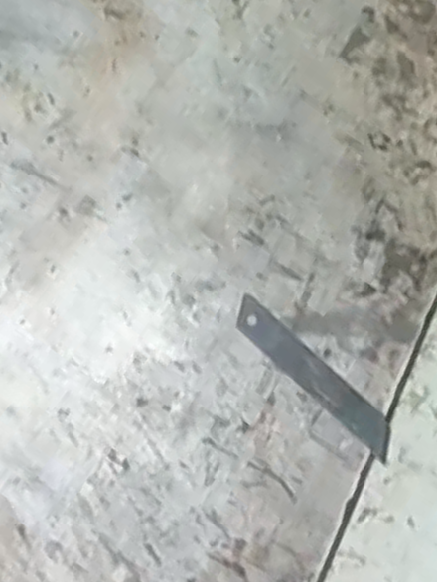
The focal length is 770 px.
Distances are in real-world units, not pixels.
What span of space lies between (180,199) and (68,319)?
0.09 metres

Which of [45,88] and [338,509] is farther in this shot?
[45,88]

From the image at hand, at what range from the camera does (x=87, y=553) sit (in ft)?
1.27

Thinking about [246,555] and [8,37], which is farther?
[8,37]

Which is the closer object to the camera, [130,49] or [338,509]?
[338,509]

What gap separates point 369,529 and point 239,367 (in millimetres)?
104

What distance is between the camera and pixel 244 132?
0.42 m

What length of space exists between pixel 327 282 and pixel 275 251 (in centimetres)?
3.2

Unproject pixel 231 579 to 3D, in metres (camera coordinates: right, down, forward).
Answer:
(0.007, 0.138, 0.382)

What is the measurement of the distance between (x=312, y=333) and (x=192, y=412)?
74 millimetres

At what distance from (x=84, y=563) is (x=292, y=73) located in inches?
11.04

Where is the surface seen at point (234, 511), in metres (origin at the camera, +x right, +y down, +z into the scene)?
(0.008, 0.108, 0.388)

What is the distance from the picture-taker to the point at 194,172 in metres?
0.42

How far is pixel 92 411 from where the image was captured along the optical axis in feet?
1.31

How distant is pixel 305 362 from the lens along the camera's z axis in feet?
1.31

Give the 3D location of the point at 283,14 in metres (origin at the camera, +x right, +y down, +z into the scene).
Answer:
(0.038, -0.162, 0.437)

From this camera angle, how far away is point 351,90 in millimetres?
424

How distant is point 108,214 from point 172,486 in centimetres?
14.7

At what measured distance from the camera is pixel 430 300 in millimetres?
400

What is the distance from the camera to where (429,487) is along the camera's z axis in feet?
1.31

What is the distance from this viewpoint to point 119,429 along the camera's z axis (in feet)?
1.31
